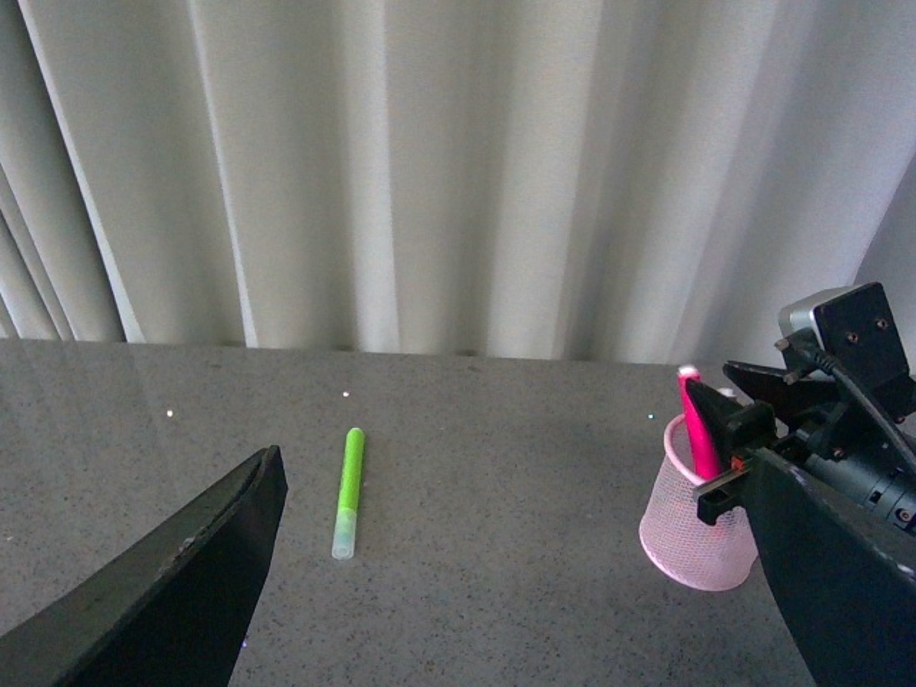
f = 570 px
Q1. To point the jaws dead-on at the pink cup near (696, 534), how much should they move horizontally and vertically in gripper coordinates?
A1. 15.1 cm to the right, 22.7 cm down.

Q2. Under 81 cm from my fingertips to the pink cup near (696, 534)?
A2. Yep.

